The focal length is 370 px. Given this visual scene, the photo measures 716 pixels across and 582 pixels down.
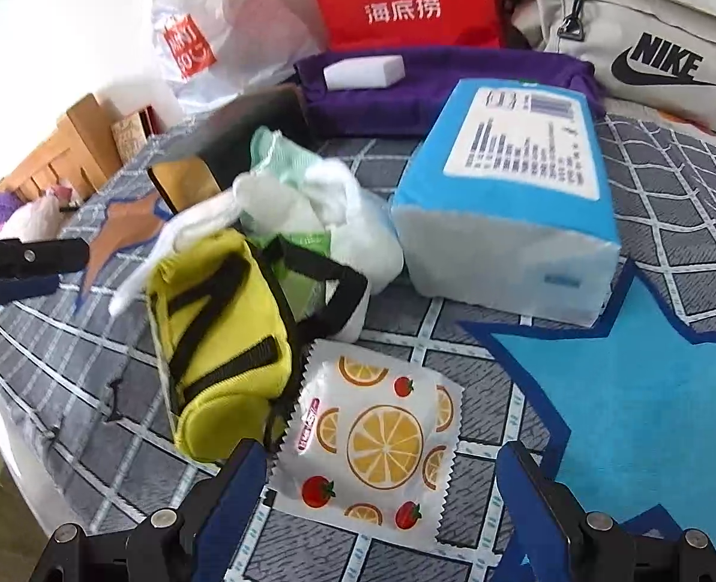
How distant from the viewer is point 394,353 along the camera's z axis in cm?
15.6

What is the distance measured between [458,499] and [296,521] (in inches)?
2.46

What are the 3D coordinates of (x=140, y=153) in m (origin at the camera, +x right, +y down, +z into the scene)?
(-0.335, -0.225, 0.474)

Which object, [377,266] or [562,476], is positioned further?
[377,266]

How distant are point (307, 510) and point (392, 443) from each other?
0.038 m

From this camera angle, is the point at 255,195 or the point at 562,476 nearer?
the point at 562,476

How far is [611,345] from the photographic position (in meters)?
0.134

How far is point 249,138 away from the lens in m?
0.248

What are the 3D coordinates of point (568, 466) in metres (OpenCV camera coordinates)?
(0.077, 0.062, 0.109)

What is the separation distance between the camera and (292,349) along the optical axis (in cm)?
13.1

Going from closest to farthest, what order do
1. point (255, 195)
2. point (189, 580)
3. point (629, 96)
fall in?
point (189, 580)
point (255, 195)
point (629, 96)

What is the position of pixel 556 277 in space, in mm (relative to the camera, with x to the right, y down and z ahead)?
(78, -8, 131)

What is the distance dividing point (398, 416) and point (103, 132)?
1.077m

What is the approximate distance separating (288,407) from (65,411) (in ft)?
0.626

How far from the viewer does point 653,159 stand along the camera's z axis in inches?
8.61

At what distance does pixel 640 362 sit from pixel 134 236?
386 millimetres

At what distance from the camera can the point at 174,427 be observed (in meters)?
0.139

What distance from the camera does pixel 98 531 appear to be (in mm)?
124

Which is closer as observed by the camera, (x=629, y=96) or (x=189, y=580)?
(x=189, y=580)

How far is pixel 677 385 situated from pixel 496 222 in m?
0.107

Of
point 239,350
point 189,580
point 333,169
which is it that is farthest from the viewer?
point 333,169

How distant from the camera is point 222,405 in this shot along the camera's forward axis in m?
0.120

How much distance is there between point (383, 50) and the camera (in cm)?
41.3
